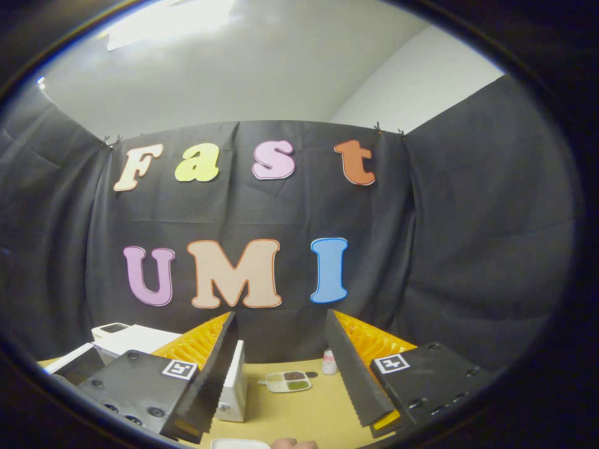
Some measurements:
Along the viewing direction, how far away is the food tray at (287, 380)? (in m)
0.543
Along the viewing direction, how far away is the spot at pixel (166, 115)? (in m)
1.617
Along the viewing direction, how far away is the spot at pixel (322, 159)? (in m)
0.950
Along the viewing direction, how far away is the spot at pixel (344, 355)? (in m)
0.090
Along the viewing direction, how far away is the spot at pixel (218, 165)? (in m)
0.819
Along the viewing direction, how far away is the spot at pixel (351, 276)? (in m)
0.877
